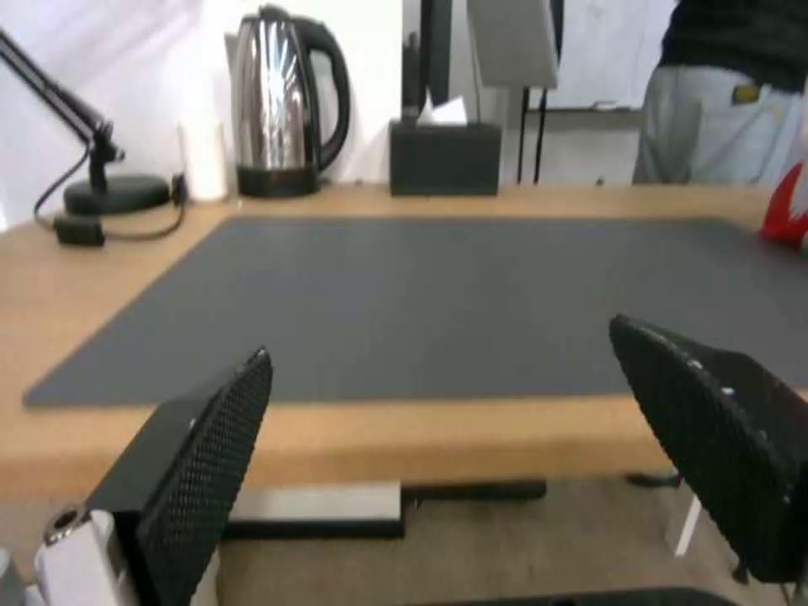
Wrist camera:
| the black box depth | 29 in |
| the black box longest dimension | 8 in |
